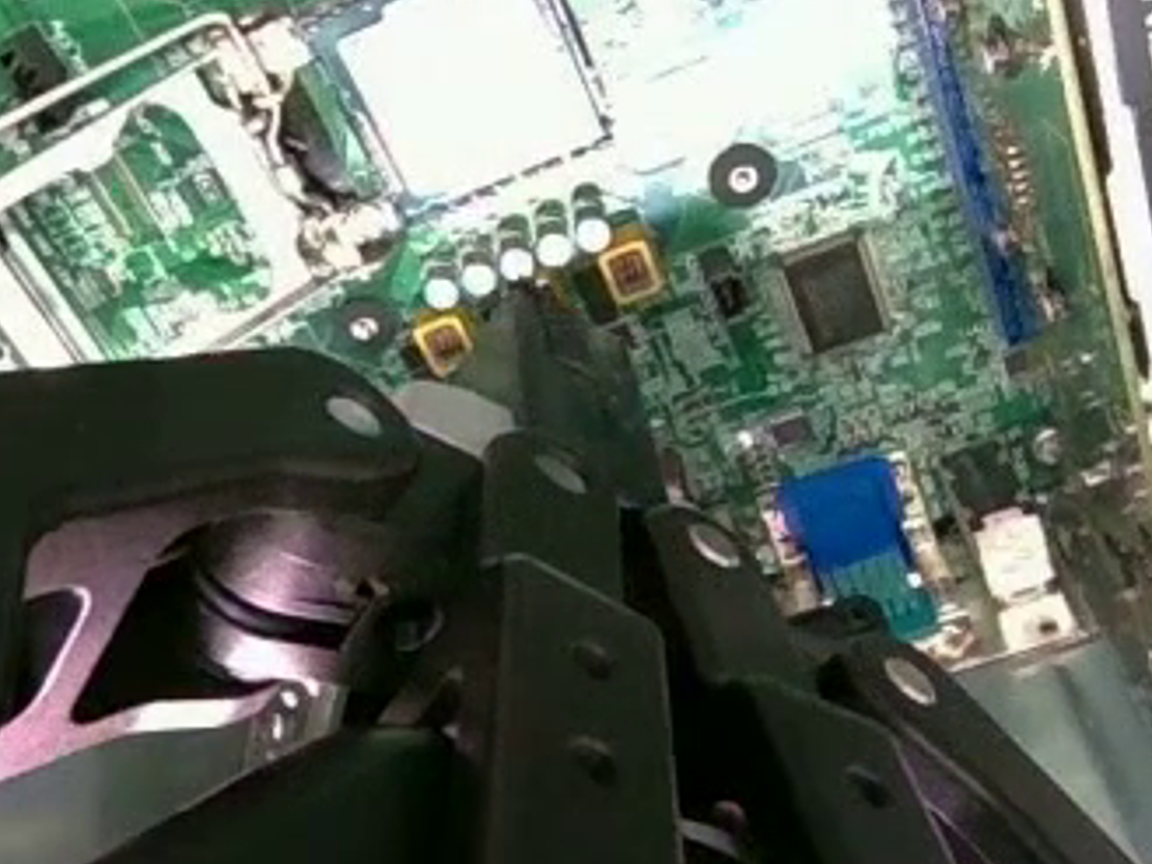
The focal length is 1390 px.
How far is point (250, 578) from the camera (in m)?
0.122
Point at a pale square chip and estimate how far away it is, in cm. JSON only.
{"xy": [467, 71], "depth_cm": 23.2}
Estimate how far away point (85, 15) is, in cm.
23.3
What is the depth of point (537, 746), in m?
0.083
